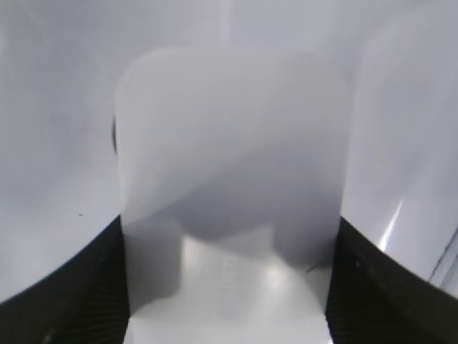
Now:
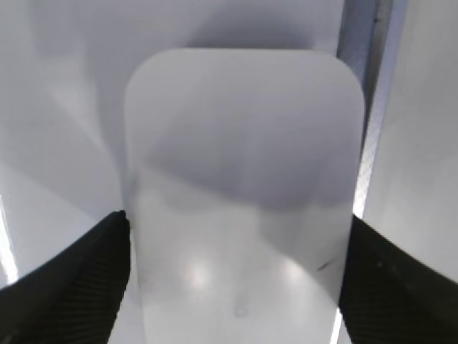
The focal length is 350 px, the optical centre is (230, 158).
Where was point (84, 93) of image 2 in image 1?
[365, 163]
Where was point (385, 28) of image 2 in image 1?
out of view
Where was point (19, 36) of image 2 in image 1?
[351, 129]
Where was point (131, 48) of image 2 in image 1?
[398, 149]
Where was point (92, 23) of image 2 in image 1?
[387, 134]
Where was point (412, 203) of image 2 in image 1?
out of view
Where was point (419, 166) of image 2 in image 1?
out of view
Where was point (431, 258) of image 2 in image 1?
out of view
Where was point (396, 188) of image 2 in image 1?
out of view
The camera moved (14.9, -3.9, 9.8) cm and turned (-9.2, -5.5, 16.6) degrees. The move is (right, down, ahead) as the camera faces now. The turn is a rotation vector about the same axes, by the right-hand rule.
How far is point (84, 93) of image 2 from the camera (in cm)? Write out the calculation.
In image 1: (365, 163)
Lens distortion: small
Corrected for the turn = (365, 163) rotated by (9.2, 5.5, -16.6) degrees = (395, 60)
Parallax in x = 395 - 84 = 311 px
Pixels from centre = 395 - 230 = 165 px
Depth = (focal length · move right - pixels from centre · move ahead) / parallax = (350 · 14.9 - 165 · 9.8) / 311 = (5215 - 1617) / 311 = 3598 / 311 = 11.6 cm
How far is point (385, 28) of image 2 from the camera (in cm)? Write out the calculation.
In image 1: out of view, so can't triangulate
Depth ≈ 11.2 cm
